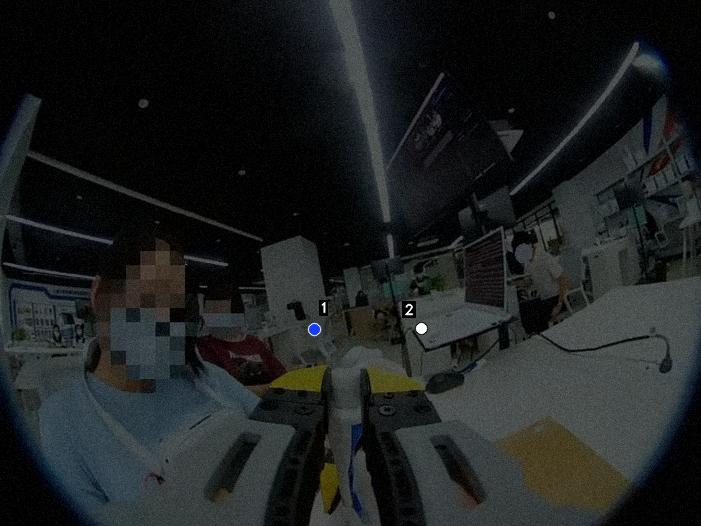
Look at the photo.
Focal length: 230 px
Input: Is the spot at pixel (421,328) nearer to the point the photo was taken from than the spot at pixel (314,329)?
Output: Yes.
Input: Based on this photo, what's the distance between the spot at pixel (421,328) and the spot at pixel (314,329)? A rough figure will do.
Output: 3.36m.
